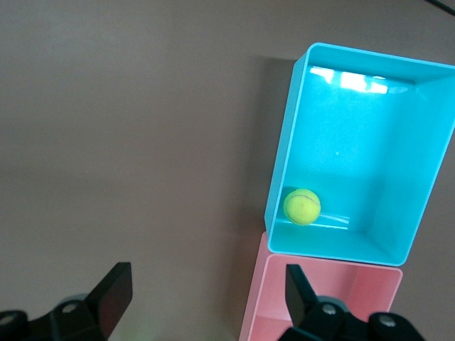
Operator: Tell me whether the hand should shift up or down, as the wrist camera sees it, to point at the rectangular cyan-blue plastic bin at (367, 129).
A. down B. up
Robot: B.
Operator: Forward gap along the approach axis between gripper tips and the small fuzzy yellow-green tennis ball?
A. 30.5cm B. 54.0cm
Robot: A.
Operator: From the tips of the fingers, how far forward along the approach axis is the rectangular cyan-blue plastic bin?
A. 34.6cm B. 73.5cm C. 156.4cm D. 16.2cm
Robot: A.
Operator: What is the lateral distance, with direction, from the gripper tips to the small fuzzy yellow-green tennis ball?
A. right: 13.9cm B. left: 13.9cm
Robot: A.
